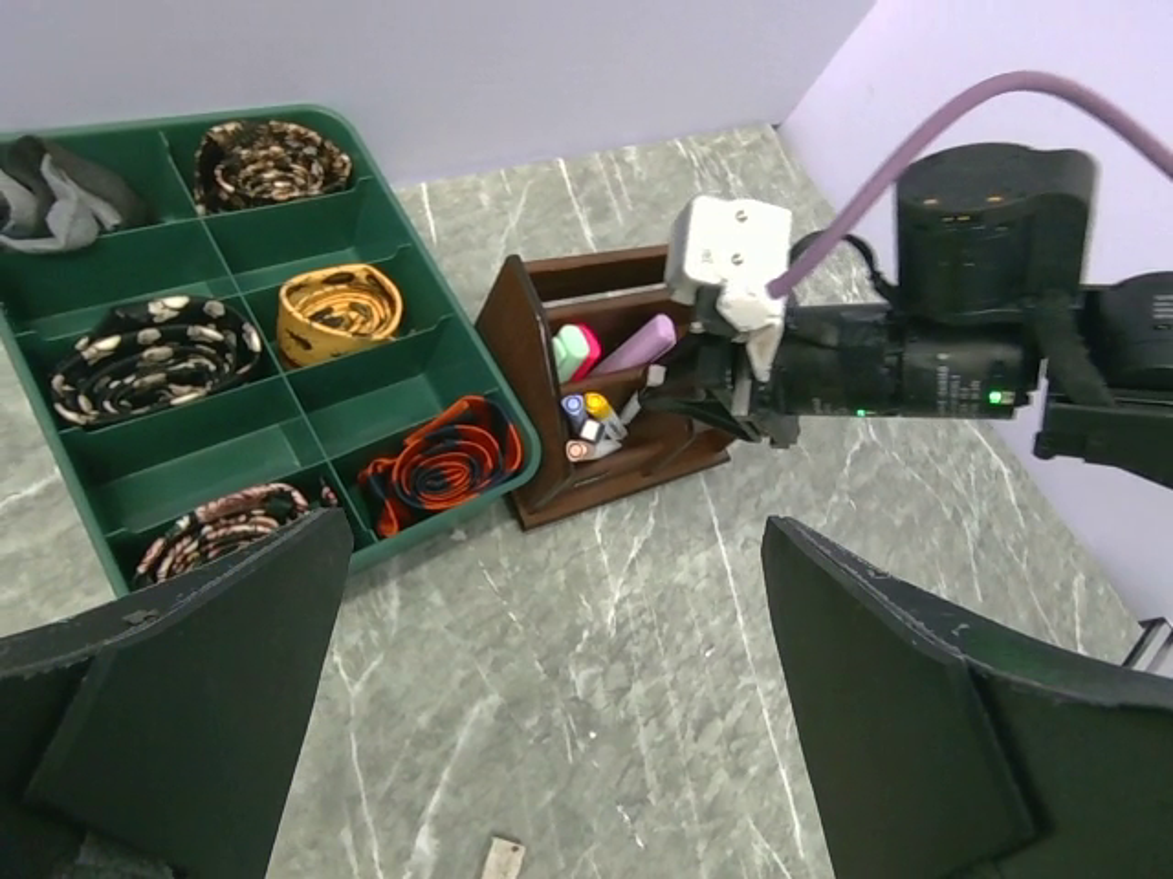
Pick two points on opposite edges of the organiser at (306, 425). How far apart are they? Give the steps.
Physical size ≈ 23.8 cm
Edges: (38, 422), (423, 251)
Size in the image = sqrt((423 - 38)^2 + (422 - 251)^2) = 421 px
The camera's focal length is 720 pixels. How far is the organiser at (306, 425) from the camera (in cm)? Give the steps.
Depth = focal length * physical size / size in the image = 720 * 23.8 / 421 = 40.7 cm
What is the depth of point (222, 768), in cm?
9.8
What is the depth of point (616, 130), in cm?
71.3
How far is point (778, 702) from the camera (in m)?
0.535
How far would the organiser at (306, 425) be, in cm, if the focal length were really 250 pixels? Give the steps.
Depth = focal length * physical size / size in the image = 250 * 23.8 / 421 = 14.1 cm
